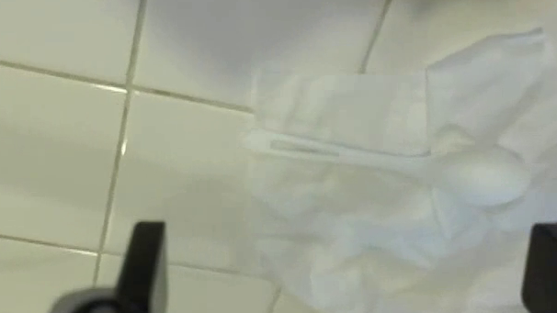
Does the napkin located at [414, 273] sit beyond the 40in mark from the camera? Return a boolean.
False
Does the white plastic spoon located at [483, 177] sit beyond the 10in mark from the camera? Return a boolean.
True
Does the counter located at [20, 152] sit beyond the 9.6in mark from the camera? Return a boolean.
True
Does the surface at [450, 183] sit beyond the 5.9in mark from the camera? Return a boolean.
True
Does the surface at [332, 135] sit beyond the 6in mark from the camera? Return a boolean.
True
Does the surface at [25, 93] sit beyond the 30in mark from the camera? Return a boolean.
False
